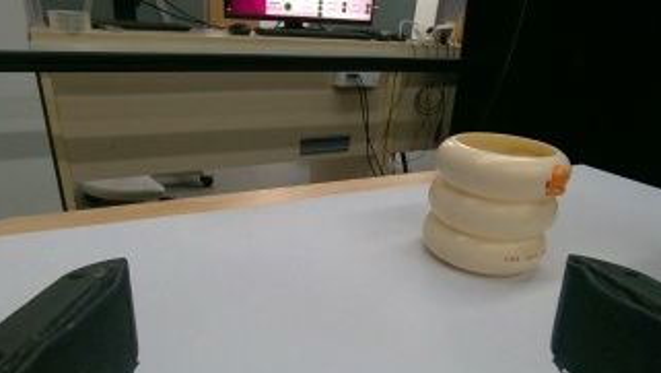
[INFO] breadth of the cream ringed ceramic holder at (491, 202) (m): 0.099
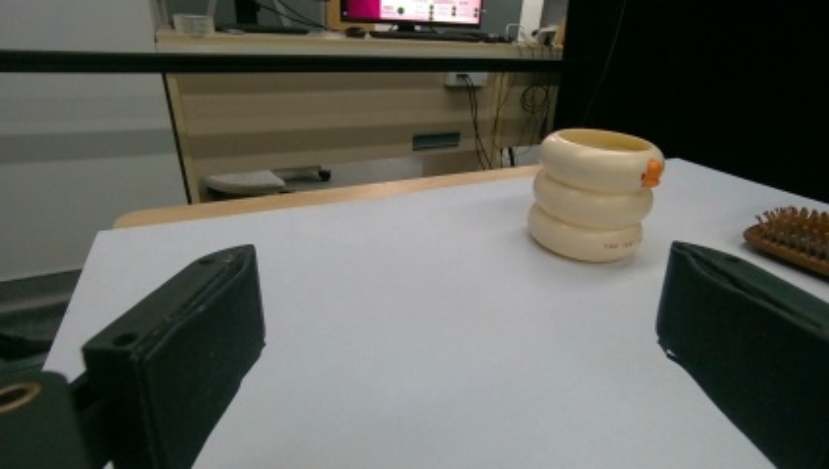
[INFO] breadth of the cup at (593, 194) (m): 0.097
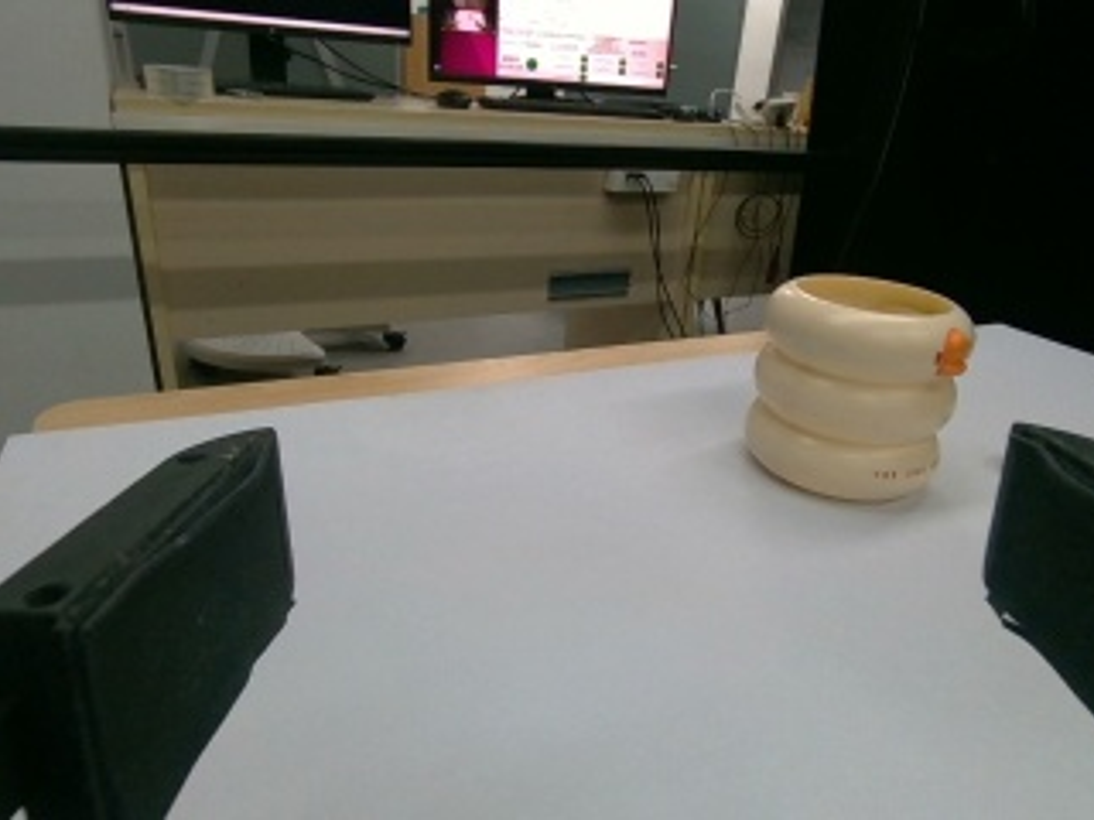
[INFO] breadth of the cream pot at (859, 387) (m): 0.098
